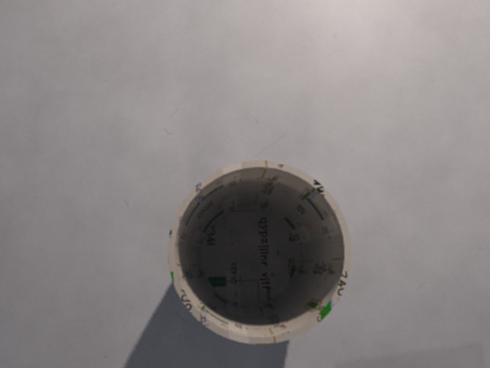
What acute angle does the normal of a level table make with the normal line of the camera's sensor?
8°

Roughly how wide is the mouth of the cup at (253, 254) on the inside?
8.1 cm

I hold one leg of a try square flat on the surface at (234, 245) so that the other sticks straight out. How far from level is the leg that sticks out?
90°

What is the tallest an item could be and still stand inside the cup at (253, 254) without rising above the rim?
12.0 cm

